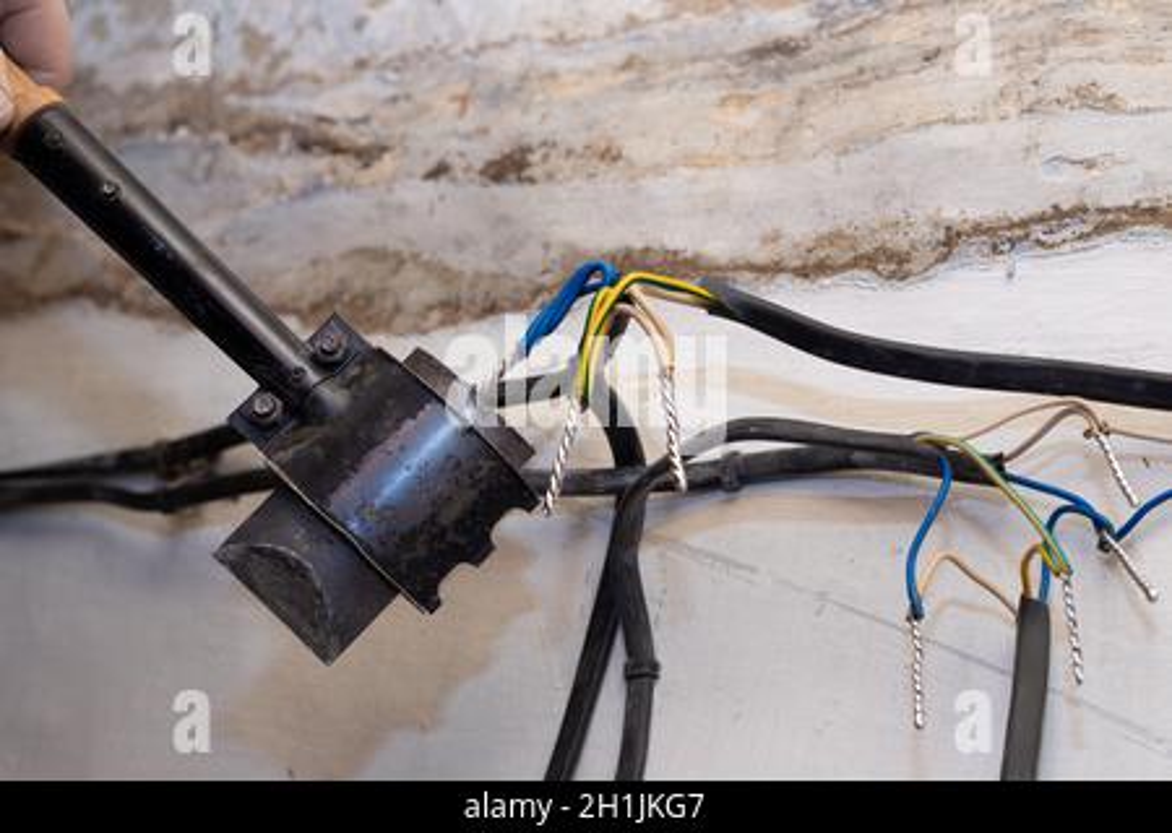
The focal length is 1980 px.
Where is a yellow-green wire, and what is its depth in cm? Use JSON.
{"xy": [1011, 498], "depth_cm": 57.3}
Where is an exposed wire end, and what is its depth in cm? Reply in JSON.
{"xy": [673, 430], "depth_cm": 54.9}
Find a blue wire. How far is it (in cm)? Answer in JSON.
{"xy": [923, 534], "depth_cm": 57.8}
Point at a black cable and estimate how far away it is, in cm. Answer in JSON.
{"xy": [759, 472], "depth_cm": 61.6}
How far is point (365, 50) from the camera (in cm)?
72.8
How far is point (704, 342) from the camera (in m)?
0.649
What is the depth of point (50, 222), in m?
0.779
